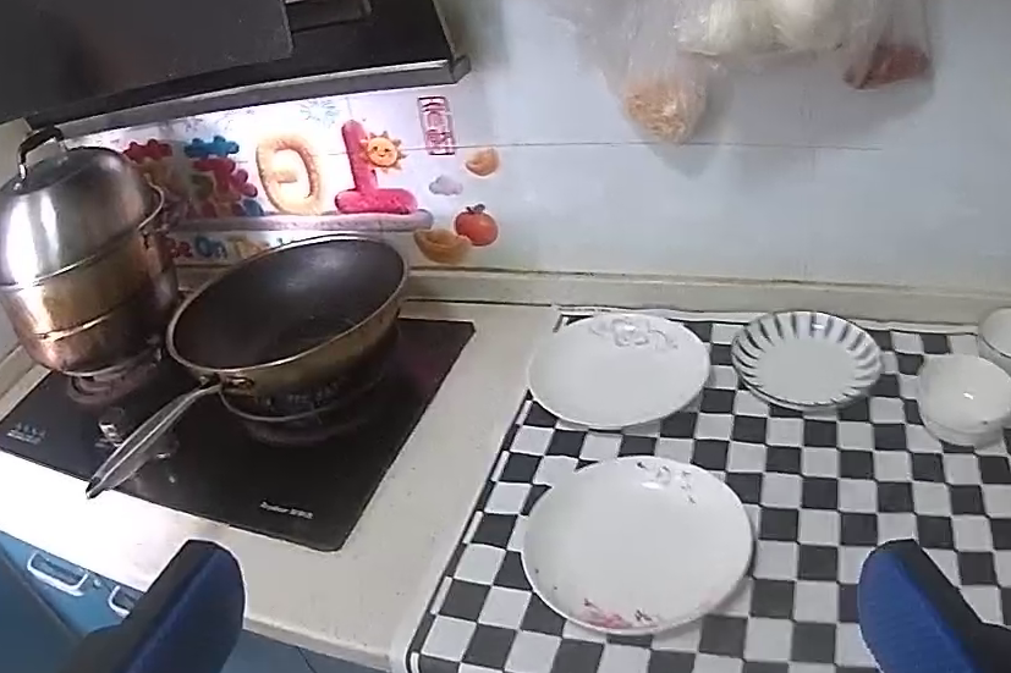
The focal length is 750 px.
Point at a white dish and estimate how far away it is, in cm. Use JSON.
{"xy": [641, 545], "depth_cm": 64.8}
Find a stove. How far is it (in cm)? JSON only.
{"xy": [308, 496], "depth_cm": 76.7}
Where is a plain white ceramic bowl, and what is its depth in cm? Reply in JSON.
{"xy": [967, 397], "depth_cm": 70.2}
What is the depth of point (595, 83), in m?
0.825
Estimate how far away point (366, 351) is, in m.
0.800
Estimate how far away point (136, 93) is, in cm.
86.0
